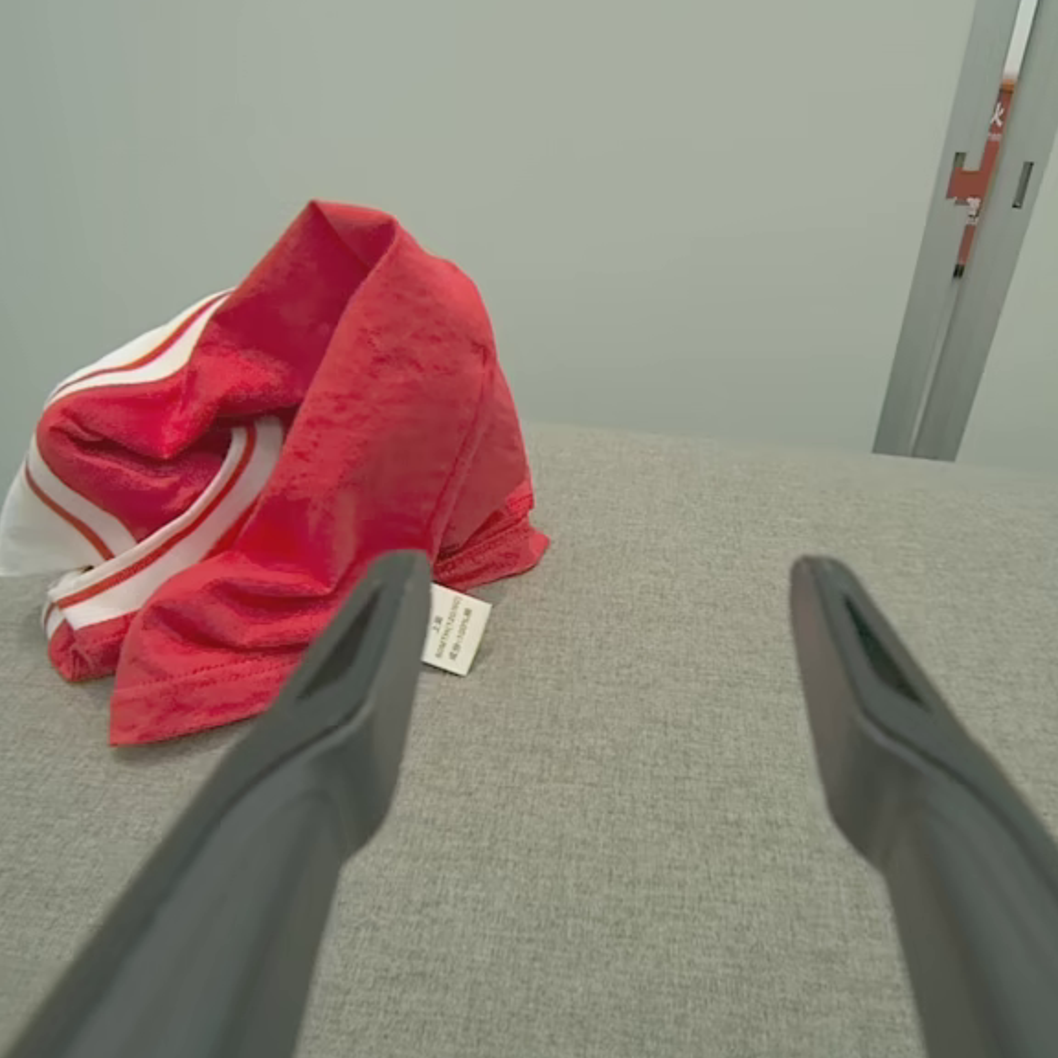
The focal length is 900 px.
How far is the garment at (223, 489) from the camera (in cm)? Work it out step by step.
Actual span ≈ 16.6 cm
Endpoints: (55, 578), (494, 347)
Span in the image = √((494 − 55)² + (578 − 347)²) = 496 px
Depth = focal length × actual span / span in the image = 900 × 16.6 / 496 = 30.1 cm
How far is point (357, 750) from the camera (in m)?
0.081
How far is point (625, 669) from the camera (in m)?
0.309
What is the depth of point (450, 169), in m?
0.732
